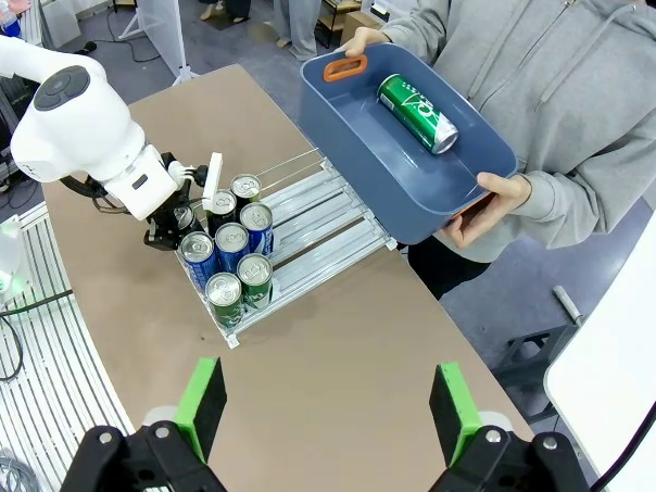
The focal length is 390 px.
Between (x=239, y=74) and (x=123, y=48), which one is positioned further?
(x=123, y=48)

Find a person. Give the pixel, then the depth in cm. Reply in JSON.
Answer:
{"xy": [562, 66], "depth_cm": 44.5}

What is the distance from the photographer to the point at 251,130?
865 mm

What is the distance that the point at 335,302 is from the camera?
70.5 centimetres

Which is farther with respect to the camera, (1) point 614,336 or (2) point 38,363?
(1) point 614,336

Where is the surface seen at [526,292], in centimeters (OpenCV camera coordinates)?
(103.3, 23.5, 184.9)

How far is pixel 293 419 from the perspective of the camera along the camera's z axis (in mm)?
601

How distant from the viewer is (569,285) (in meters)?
1.915

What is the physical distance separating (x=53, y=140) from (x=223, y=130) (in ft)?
1.794

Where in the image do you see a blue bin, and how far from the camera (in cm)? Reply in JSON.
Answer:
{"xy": [333, 153], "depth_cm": 56.2}

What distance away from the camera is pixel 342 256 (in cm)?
74.6

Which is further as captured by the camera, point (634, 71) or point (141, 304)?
point (141, 304)

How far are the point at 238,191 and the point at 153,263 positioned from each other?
235 mm

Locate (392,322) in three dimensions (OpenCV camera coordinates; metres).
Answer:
(0.119, 0.139, 0.704)

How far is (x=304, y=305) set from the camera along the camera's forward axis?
693 millimetres

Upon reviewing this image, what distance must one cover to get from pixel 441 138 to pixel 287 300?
1.241 feet

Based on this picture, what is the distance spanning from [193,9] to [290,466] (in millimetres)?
3093

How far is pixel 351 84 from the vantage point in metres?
0.613

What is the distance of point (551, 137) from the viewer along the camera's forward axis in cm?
51.0
